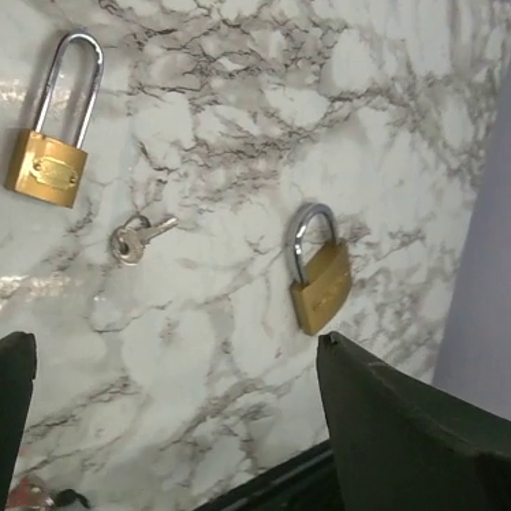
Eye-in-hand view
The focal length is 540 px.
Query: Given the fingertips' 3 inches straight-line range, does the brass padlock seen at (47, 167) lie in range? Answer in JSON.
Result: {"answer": false}
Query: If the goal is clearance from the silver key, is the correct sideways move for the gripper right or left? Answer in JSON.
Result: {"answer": "right"}
